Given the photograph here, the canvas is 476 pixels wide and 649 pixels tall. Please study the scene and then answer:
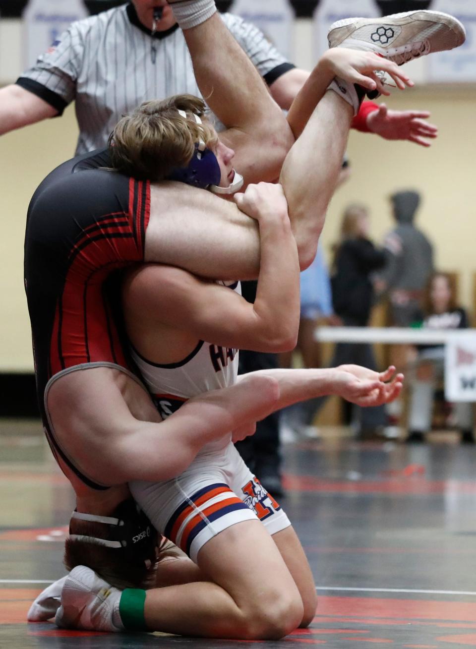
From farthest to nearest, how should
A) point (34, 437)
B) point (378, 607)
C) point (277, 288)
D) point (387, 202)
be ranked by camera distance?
point (387, 202), point (34, 437), point (378, 607), point (277, 288)

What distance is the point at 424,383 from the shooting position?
1427cm

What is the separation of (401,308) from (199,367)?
12185mm

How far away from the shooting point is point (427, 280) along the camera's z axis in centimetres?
1509

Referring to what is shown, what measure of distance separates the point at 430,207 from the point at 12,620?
586 inches

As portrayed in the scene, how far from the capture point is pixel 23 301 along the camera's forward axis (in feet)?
60.4

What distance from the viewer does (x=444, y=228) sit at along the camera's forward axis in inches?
743

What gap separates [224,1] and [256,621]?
11474mm

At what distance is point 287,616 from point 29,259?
828 mm

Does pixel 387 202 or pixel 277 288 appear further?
pixel 387 202

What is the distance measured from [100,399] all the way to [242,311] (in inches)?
12.2

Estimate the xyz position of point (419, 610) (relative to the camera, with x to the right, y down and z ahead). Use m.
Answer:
(0.38, 0.60, 4.60)

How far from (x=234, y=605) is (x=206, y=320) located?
0.51 meters

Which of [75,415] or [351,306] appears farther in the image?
[351,306]

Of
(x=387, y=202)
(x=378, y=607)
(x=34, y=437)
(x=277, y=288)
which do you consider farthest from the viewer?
(x=387, y=202)

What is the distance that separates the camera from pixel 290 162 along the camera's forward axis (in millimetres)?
4191

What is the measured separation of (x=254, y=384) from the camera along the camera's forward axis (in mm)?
4187

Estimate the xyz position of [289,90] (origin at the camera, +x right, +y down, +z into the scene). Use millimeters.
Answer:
(146, -658, 6141)

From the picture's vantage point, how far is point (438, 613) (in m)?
4.54

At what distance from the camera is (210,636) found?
3964 millimetres

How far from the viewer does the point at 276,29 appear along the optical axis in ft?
49.2

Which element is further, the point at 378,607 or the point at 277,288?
the point at 378,607

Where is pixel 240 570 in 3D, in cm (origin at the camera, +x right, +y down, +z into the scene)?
(0, 44, 391)
